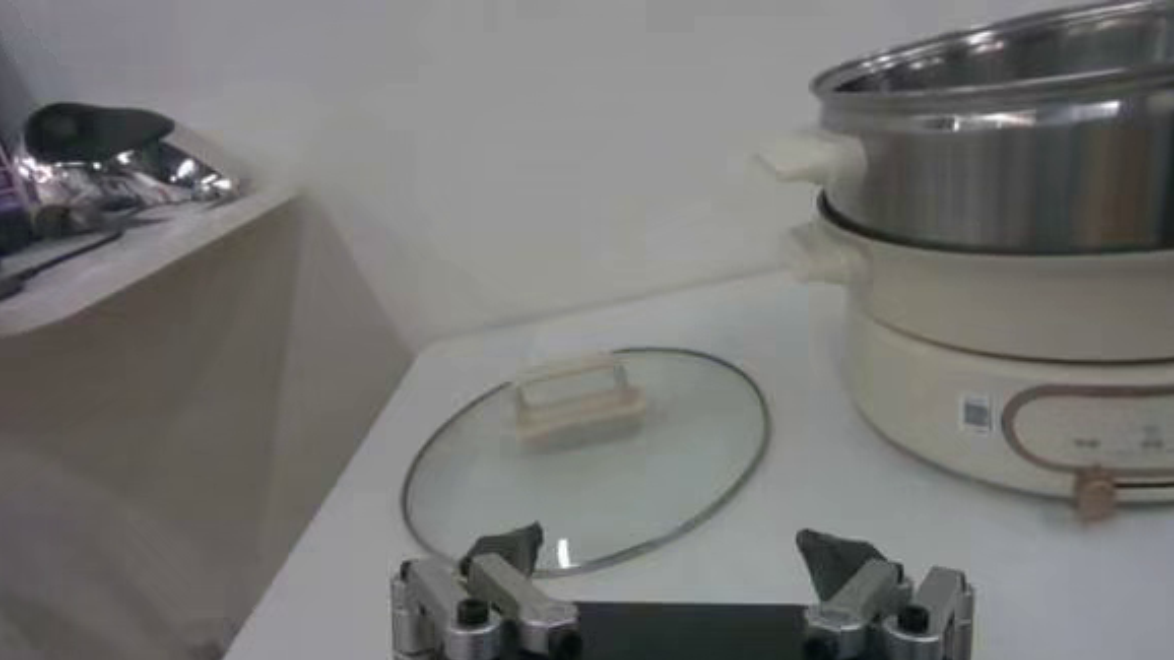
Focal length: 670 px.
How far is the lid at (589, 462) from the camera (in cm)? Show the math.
Actual size ≈ 27.3 cm
Endpoints: (404, 504), (768, 423)
Size in pixels = √((768 - 404)² + (504 - 423)²) = 373 px
Distance from the camera = focal length · actual size / size in pixels = 670 · 27.3 / 373 = 49.0 cm
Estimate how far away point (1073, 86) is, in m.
0.25
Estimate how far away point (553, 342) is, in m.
0.69
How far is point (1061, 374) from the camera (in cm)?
31.6
